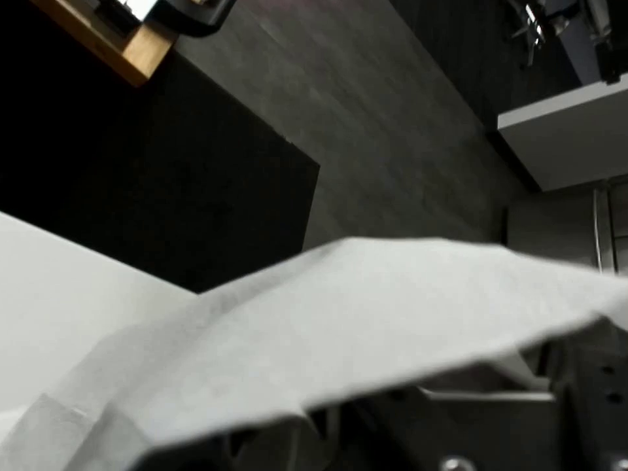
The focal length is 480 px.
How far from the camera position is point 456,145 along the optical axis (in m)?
2.986

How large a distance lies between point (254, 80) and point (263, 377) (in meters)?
1.787

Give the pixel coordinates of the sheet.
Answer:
(384, 307)

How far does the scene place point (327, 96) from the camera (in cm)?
209.1

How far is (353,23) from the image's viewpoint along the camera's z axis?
7.690ft

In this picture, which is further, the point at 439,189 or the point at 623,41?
the point at 439,189

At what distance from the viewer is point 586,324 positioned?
123 millimetres

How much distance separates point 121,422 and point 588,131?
146.49 inches

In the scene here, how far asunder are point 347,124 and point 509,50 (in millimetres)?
2656

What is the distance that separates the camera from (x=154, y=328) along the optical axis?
40.5 cm

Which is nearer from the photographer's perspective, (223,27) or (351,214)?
(223,27)

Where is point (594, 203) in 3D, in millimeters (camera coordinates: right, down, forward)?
(1839, -212, 3063)

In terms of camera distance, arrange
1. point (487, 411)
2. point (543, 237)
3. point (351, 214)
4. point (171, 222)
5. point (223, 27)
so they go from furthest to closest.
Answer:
point (543, 237), point (351, 214), point (223, 27), point (171, 222), point (487, 411)

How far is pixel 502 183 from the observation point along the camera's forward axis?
3453 millimetres

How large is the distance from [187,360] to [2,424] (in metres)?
0.310

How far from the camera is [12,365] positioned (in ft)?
1.127

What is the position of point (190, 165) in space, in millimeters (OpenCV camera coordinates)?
(-377, -215, 1484)

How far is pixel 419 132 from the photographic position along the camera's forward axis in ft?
8.690
